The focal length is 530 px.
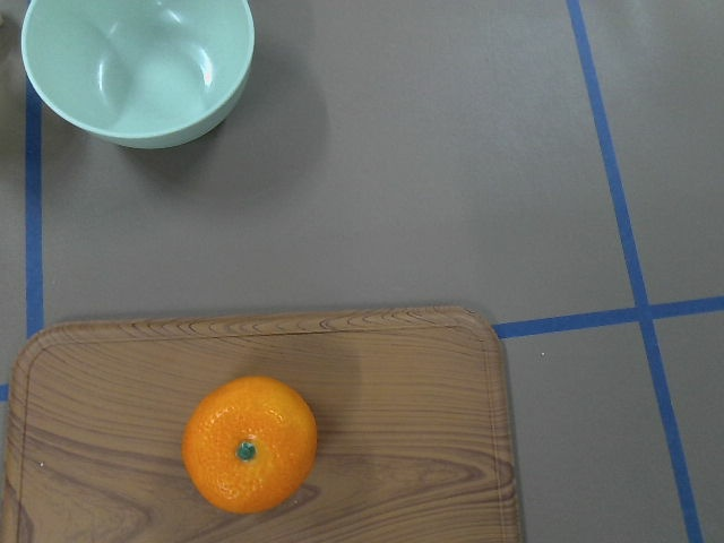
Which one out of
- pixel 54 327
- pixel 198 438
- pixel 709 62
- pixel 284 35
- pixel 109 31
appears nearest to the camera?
pixel 198 438

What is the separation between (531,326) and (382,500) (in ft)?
0.489

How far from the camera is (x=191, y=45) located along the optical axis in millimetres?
363

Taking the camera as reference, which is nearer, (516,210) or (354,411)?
(354,411)

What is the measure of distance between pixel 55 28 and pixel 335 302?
0.244 meters

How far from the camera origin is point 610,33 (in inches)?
16.42

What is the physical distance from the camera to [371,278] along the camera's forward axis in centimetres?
35.4

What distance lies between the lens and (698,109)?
1.341ft

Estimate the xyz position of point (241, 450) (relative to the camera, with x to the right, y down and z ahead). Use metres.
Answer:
(-0.061, 0.088, 0.264)

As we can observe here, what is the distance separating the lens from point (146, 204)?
350 mm

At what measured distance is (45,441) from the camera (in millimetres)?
305

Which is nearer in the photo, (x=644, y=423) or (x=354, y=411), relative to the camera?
(x=354, y=411)

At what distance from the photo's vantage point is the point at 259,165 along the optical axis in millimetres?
364

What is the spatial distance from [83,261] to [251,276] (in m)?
0.107

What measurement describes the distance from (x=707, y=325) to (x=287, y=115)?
0.332 metres

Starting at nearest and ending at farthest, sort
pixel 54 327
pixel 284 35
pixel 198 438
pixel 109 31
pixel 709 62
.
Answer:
pixel 198 438, pixel 54 327, pixel 109 31, pixel 284 35, pixel 709 62

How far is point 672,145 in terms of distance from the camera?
399 mm

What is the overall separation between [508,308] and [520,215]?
0.068 m

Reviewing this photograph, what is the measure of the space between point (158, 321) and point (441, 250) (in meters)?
0.191

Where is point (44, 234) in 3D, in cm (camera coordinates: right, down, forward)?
(-20.5, -2.6, 33.9)

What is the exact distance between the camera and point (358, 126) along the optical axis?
378 millimetres

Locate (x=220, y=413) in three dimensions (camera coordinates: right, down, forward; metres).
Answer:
(-0.073, 0.071, 0.270)

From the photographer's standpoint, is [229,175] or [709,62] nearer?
[229,175]
